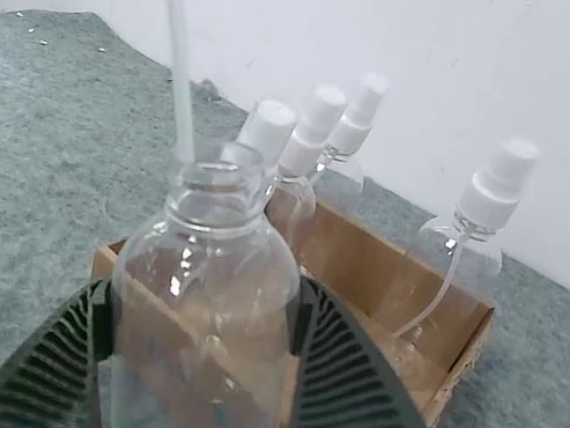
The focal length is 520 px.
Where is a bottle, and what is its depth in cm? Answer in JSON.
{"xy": [206, 281], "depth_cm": 11.2}
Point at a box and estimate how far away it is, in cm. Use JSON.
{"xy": [347, 258], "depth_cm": 33.1}
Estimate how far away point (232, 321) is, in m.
0.111
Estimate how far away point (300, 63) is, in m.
0.528
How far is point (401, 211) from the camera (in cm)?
46.5
